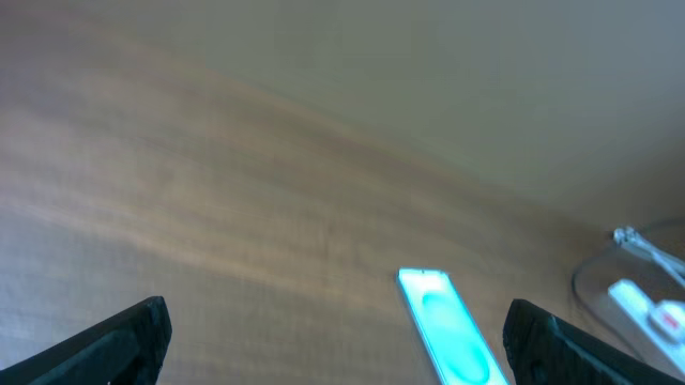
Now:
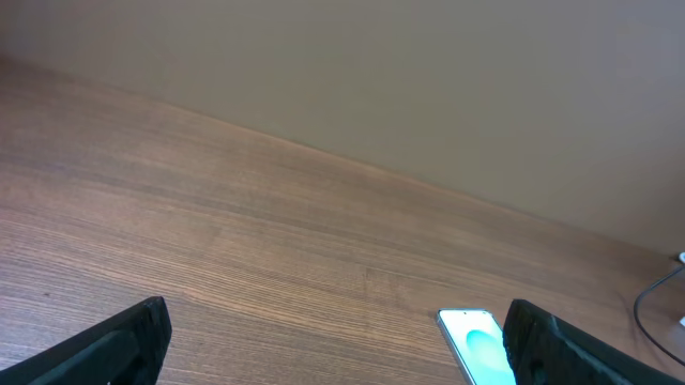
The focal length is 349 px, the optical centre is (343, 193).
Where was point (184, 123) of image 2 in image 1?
[136, 56]
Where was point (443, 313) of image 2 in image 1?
[402, 273]
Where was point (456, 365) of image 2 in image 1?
[412, 326]
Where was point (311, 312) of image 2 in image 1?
[269, 266]
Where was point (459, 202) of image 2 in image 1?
[423, 169]
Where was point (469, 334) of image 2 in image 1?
[425, 294]
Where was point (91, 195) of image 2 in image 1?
[17, 123]
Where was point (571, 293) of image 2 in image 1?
[518, 262]
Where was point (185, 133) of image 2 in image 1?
[137, 67]
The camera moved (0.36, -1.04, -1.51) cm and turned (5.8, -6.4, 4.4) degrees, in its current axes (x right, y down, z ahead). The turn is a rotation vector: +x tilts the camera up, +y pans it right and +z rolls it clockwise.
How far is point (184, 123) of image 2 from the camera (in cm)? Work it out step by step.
Match in image 1: (136, 56)
Lens distortion: small
With the camera's turn undone = (136, 56) rotated by (-5.8, 6.4, -4.4) degrees = (183, 115)
Parallax in y = 115 - 123 = -8 px, too small to triangulate
Depth ~ 54.7 cm
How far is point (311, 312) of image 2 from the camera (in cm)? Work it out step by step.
Match in image 1: (269, 266)
Lens distortion: small
With the camera's turn undone = (269, 266) rotated by (-5.8, 6.4, -4.4) degrees = (315, 306)
Parallax in y = 306 - 312 = -6 px, too small to triangulate
Depth ~ 31.4 cm
